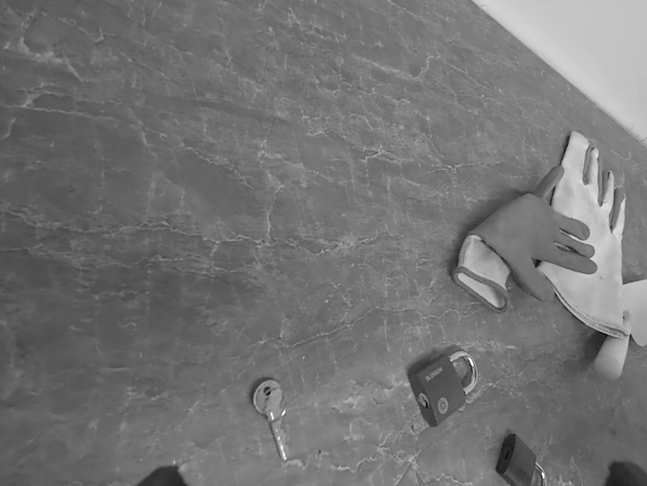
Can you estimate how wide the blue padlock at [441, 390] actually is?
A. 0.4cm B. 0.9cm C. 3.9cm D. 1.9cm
C
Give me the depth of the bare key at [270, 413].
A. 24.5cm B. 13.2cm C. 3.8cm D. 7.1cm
A
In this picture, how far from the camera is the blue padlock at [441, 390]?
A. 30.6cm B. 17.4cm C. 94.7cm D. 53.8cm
A
